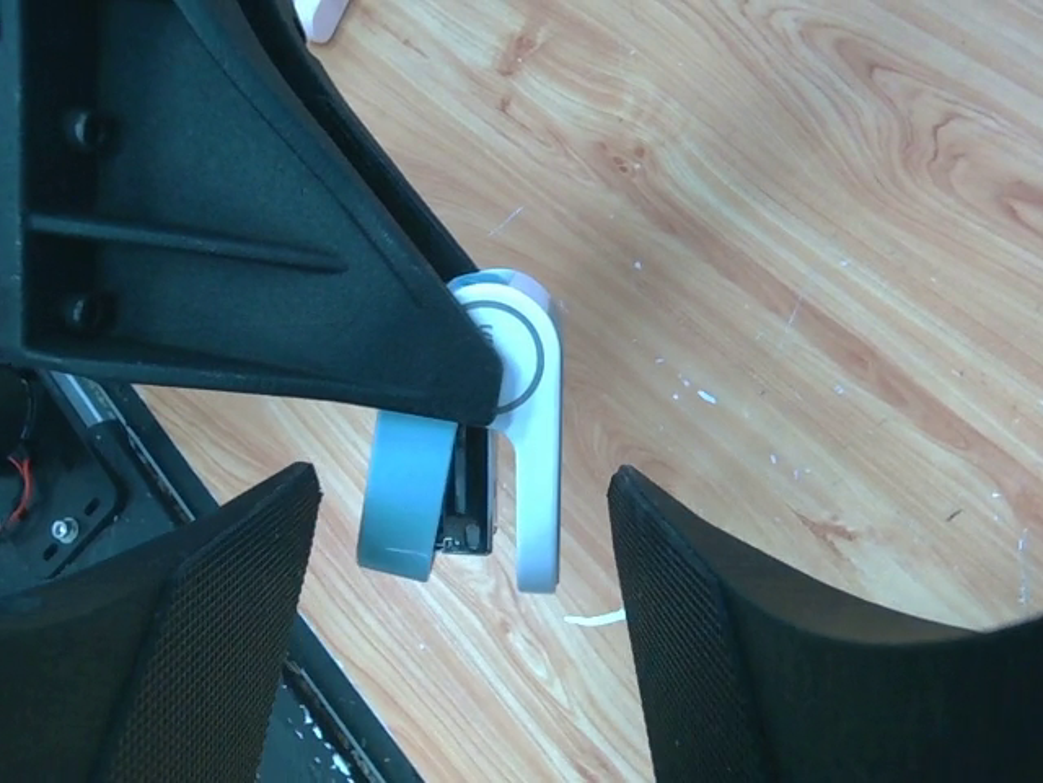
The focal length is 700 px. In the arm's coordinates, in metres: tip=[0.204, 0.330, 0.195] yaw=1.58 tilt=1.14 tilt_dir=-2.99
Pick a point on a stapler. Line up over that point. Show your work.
Stapler: at (413, 491)
Spot straight below the gripper: (460, 479)
Gap right in the image ≈ -0.005 m
Gap up in the image ≈ -0.003 m
Image right, in the arm's axes = (cos(yaw), sin(yaw)) = (cos(1.58), sin(1.58)) = (-0.009, 1.000)
Image up, in the arm's axes = (-sin(yaw), cos(yaw)) = (-1.000, -0.009)
Move = gap right × image right + gap up × image up = -0.005 × (-0.009, 1.000) + (-0.003) × (-1.000, -0.009) = (0.003, -0.005) m
Target = tip + move = (0.204, 0.330) + (0.003, -0.005) = (0.207, 0.325) m
Length of the move = √(0.003² + (-0.005)²) = 0.006 m
Lined up before the move (within 0.02 m)? 0.006 < 0.02, so yes
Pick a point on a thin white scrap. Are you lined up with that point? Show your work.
Thin white scrap: at (598, 620)
Spot straight below the gripper: (460, 479)
Gap right in the image ≈ 0.003 m
Gap up in the image ≈ -0.040 m
Image right, in the arm's axes = (cos(yaw), sin(yaw)) = (cos(1.58), sin(1.58)) = (-0.009, 1.000)
Image up, in the arm's axes = (-sin(yaw), cos(yaw)) = (-1.000, -0.009)
Move = gap right × image right + gap up × image up = 0.003 × (-0.009, 1.000) + (-0.040) × (-1.000, -0.009) = (0.040, 0.003) m
Target = tip + move = (0.204, 0.330) + (0.040, 0.003) = (0.244, 0.333) m
Length of the move = √(0.040² + 0.003²) = 0.040 m
Lined up (within 0.02 m)? 0.040 ≥ 0.02, so no
